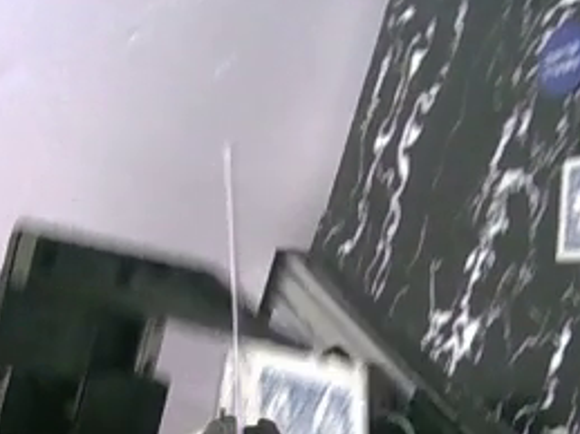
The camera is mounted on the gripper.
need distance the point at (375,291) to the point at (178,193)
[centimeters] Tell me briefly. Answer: Estimated: 22.7 centimeters.
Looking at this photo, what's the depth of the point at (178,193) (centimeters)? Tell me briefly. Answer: 87.1 centimeters.
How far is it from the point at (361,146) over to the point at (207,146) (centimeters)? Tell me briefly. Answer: approx 15.1 centimeters
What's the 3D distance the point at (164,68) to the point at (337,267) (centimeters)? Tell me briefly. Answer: Around 24.4 centimeters, point to point.
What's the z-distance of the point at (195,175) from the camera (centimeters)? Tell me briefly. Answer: Approximately 87.1 centimeters.
